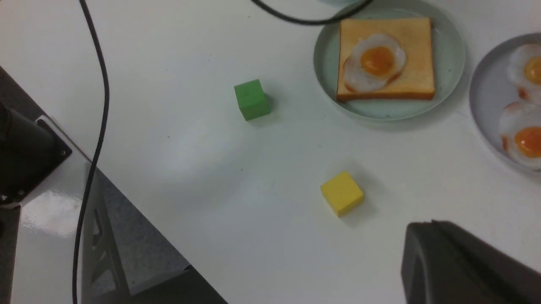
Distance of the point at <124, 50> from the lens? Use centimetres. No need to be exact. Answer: 59 centimetres.
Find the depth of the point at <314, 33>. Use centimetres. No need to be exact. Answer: 54 centimetres.
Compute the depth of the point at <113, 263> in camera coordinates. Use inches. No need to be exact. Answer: 25 inches.
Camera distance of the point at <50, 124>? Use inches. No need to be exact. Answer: 22 inches.
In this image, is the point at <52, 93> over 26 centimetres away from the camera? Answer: Yes.
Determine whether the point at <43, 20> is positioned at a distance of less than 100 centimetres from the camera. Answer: Yes.
